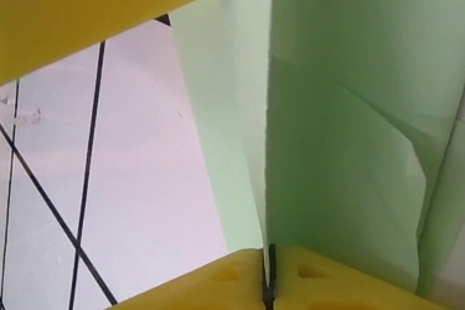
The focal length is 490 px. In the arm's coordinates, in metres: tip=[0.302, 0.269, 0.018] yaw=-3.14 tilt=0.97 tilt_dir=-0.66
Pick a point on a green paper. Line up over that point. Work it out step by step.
Green paper: at (347, 179)
Spot straight below the gripper: (302, 266)
Offset right in the picture ~ 0.014 m
Offset up in the picture ~ 0.018 m
Picture right, in the arm's axes = (cos(yaw), sin(yaw)) = (cos(-3.14), sin(-3.14)) = (-1.000, -0.002)
Picture up, in the arm's axes = (-sin(yaw), cos(yaw)) = (0.002, -1.000)
Move = offset right * picture right + offset up * picture up = 0.014 * (-1.000, -0.002) + 0.018 * (0.002, -1.000) = (-0.014, -0.018) m
Target = tip + move = (0.302, 0.269) + (-0.014, -0.018) = (0.288, 0.251) m
Distance to move = sqrt((-0.014)**2 + (-0.018)**2) = 0.023 m
Lined up already (within 0.02 m)? 0.023 >= 0.02, so no
